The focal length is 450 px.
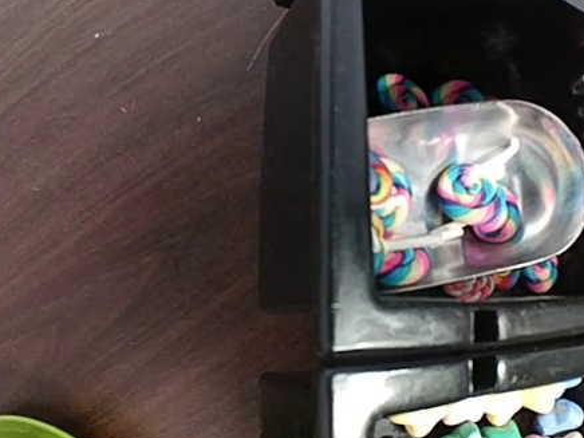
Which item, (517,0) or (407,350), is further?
(517,0)

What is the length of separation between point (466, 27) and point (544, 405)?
155 mm

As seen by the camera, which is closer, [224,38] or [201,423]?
[201,423]

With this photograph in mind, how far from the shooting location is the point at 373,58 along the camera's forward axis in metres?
0.170

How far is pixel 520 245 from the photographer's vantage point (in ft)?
0.450

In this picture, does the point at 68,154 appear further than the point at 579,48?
Yes

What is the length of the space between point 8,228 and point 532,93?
28.5cm

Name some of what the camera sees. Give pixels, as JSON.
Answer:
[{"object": "black box", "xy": [306, 157]}]

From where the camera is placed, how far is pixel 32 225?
0.747 feet

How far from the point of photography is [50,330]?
22.0 cm

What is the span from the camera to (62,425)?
21.3 cm

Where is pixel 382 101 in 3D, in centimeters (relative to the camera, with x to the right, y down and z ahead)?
(3.5, -4.6, 16.9)

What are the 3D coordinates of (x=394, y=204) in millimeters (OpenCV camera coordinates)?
(31, -4, 133)

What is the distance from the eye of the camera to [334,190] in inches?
3.08

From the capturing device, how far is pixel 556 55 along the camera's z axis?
0.512ft

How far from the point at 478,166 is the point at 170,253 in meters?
0.153

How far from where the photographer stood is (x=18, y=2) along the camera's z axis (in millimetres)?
248

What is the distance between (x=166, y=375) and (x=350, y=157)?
0.180m
